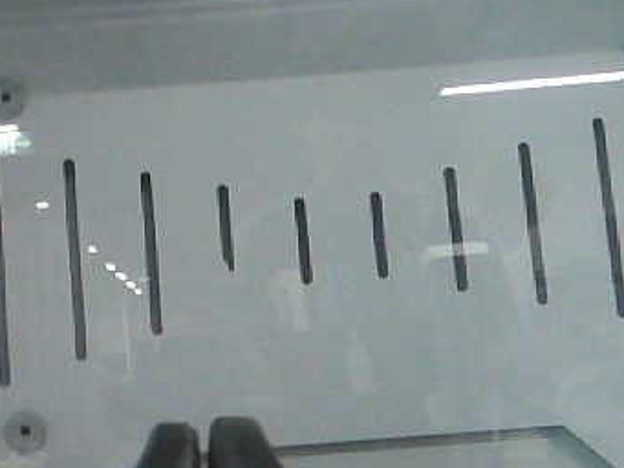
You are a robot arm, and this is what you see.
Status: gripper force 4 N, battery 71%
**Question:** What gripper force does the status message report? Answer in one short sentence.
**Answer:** The reported gripper force is 4 N.

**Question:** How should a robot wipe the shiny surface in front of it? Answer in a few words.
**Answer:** Gently, with a soft cloth.

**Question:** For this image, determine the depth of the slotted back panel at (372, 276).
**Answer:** about 1.01 meters

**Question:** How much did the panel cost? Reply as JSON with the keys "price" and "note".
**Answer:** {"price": null, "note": "The photo doesn't show what the panel cost."}

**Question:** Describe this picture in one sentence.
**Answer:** A pale, shiny panel with a row of dark upright slots of varying lengths fills most of the view, with light reflections on its surface and dark gripper fingertips at the bottom edge.

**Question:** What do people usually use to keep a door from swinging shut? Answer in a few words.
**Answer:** A doorstop.

